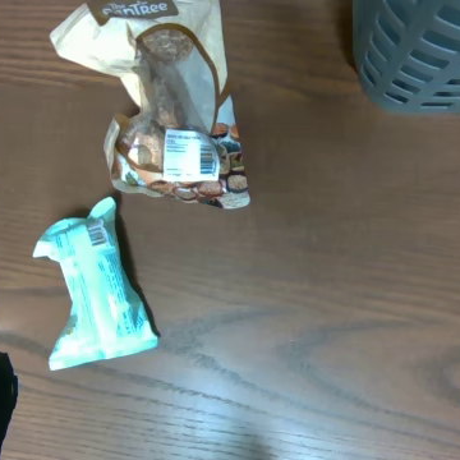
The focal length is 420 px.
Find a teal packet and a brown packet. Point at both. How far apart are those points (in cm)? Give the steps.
Teal packet: at (107, 332), depth ~ 32.7 cm
Brown packet: at (150, 42), depth ~ 33.0 cm
Gap in the image plane ~ 23.3 cm
Depth gap = 33.0 - 32.7 = 0.3 cm
Total distance = sqrt(gap in the image plane**2 + depth gap**2) = sqrt(23.3**2 + 0.3**2) = 23.3 cm
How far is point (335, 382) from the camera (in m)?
0.335
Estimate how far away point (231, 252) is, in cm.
35.3
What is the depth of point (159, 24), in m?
0.331
